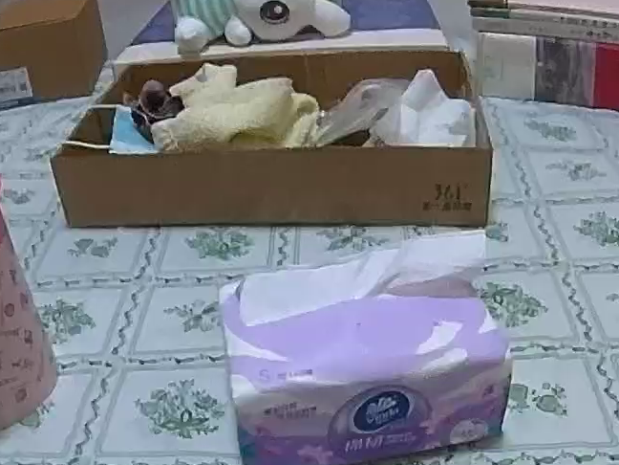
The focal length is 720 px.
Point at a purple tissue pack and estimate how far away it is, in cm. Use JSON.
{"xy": [364, 372], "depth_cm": 31.7}
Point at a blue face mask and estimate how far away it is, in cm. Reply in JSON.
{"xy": [130, 138], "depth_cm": 56.9}
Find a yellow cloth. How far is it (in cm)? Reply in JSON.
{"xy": [245, 119], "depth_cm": 51.2}
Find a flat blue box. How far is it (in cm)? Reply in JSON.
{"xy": [393, 18], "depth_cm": 73.9}
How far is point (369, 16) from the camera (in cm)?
75.9
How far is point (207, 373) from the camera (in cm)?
42.4
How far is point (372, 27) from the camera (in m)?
0.718
